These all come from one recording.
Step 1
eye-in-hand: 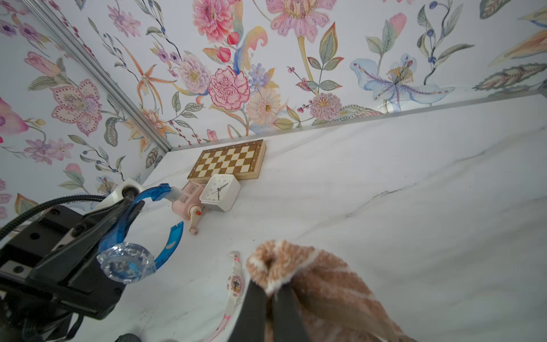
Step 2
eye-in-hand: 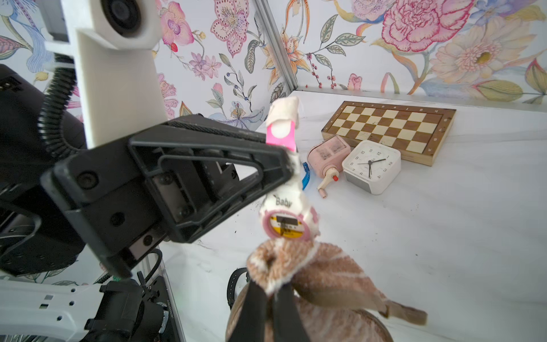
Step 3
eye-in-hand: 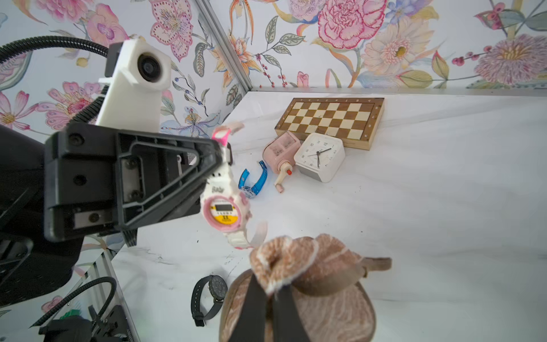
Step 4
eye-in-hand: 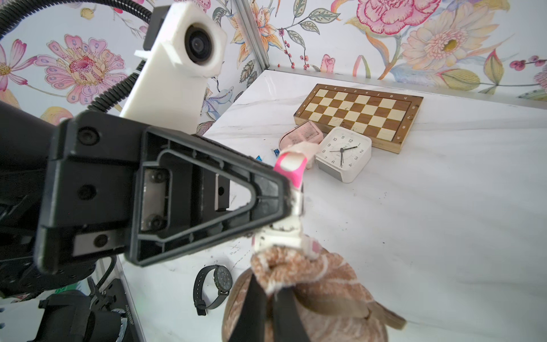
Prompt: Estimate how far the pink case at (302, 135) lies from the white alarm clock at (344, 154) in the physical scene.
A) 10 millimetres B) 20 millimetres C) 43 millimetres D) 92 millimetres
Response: D)

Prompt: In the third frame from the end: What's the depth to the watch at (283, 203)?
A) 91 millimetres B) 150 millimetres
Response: A)

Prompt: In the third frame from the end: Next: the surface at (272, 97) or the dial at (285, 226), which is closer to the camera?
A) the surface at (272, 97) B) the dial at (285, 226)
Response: B)

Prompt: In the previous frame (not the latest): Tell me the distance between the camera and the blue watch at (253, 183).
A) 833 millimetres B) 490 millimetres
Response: B)

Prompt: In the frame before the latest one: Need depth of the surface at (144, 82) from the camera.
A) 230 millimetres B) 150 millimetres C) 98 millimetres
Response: B)

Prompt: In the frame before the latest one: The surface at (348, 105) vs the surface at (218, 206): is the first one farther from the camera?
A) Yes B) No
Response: A)

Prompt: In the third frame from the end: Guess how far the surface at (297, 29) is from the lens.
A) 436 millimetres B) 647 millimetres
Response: B)

